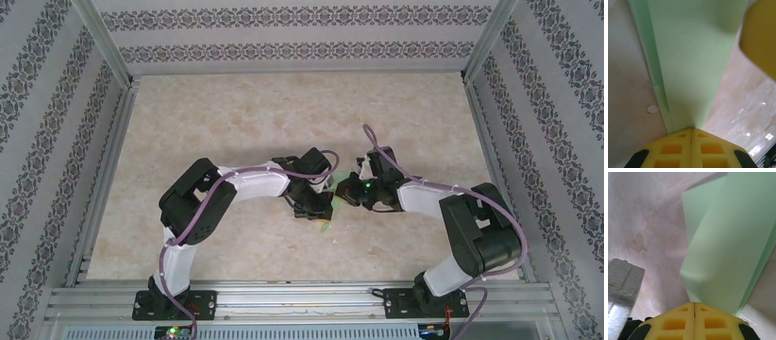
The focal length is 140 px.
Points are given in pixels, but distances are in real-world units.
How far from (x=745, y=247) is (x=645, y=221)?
136 mm

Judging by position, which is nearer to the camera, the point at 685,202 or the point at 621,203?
the point at 685,202

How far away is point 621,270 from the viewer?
85 millimetres

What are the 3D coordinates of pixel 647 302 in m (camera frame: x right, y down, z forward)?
(-0.075, 0.077, 0.228)

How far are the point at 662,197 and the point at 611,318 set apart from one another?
111 millimetres

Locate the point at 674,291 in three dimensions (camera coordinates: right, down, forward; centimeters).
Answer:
(-2.0, 4.0, 15.7)

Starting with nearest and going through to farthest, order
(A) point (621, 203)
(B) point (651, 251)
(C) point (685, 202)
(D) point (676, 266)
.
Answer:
(C) point (685, 202) → (D) point (676, 266) → (B) point (651, 251) → (A) point (621, 203)

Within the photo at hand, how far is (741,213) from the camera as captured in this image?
0.238ft

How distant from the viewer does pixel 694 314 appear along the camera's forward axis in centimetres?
7.4

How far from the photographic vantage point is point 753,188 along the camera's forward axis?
0.228 ft

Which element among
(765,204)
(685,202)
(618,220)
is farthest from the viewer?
(618,220)

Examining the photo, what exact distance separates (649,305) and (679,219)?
0.529 feet

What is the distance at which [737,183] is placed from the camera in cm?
7.5

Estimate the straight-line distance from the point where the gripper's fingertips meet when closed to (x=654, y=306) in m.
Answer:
0.14

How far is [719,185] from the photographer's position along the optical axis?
88mm

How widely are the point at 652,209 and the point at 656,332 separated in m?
0.13

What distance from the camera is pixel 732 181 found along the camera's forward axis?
0.08 metres

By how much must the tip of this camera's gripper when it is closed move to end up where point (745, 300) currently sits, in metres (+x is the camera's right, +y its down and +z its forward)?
(0.035, -0.006, 0.000)

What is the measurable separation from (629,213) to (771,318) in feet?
0.69

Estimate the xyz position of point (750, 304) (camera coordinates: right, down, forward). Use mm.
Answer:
(39, 33, 91)

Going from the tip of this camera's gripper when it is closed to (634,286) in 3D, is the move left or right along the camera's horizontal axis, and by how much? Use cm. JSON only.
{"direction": "left", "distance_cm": 3.4}

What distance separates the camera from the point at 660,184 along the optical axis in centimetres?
13.4

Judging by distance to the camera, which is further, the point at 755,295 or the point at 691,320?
the point at 755,295

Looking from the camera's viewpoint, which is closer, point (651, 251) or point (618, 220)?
point (651, 251)

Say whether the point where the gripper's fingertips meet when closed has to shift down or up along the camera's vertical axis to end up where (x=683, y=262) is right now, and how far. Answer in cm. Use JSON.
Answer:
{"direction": "up", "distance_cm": 3.0}

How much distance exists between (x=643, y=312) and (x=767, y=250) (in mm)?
246

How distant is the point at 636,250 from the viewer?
0.21 m
